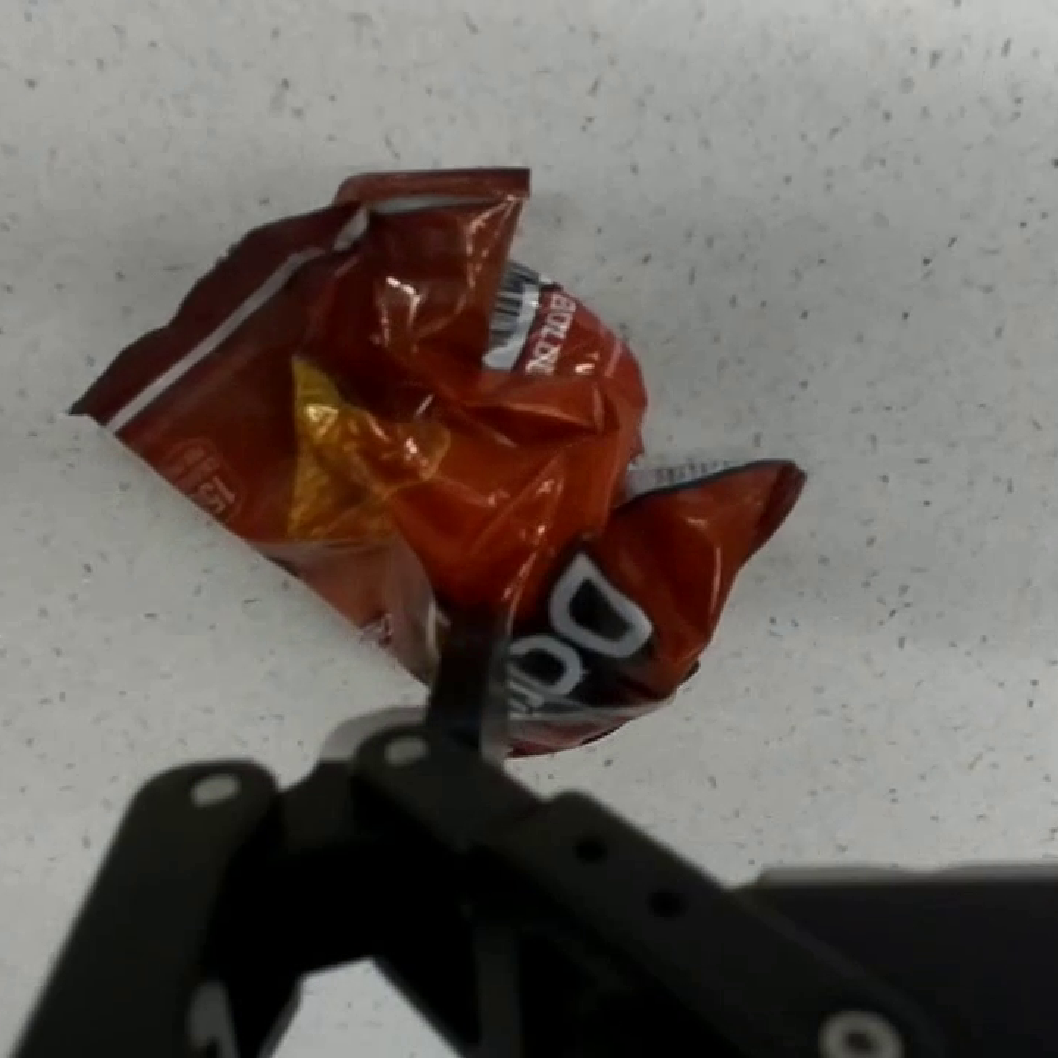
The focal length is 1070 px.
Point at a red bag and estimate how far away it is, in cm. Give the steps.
Position in the image: (481, 441)
Endpoints: (237, 245), (721, 616)
Apparent span = √((721 − 237)² + (616 − 245)²) = 610 px
Real span ≈ 11.6 cm
Depth = focal length × real span / apparent span = 1070 × 11.6 / 610 = 20.3 cm
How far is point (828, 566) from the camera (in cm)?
26.8
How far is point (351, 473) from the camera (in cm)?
21.7
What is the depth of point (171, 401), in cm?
24.1
